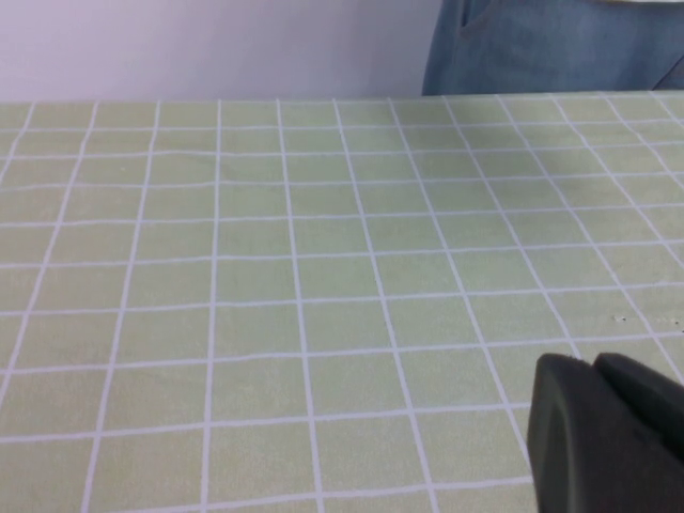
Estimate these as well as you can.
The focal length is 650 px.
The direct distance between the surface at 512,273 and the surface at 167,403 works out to 217 mm.
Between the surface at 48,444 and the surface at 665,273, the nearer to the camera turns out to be the surface at 48,444.
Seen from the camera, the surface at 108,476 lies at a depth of 289 mm.
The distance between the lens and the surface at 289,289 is 383 mm.
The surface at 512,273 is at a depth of 400 mm.
